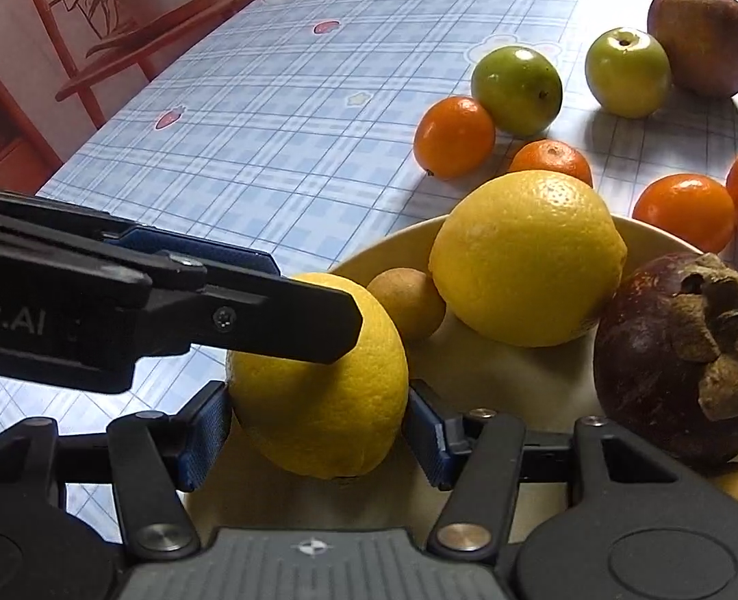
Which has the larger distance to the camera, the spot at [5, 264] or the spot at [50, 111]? The spot at [50, 111]
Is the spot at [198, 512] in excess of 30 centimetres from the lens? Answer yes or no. No
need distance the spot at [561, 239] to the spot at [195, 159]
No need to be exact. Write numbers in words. Twenty-seven centimetres
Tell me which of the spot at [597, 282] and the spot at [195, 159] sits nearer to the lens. The spot at [597, 282]
